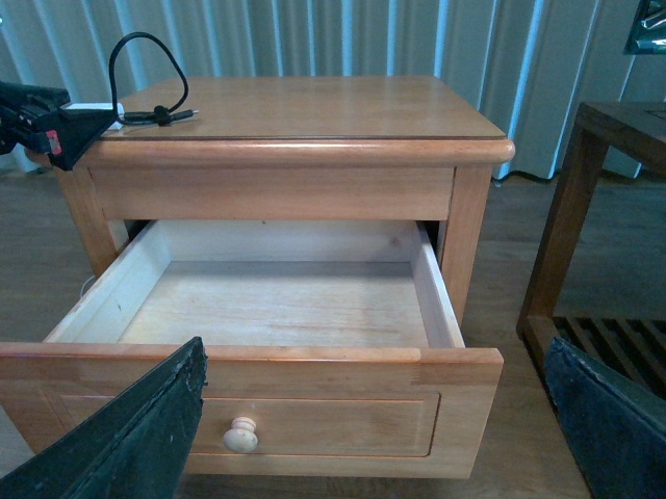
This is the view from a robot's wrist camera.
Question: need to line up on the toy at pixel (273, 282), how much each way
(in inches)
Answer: The camera can't see the toy from here.

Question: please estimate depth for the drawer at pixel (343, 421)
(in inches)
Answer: 12.3 inches.

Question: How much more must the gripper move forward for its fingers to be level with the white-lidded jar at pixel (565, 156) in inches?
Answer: This photo doesn't show any white-lidded jar.

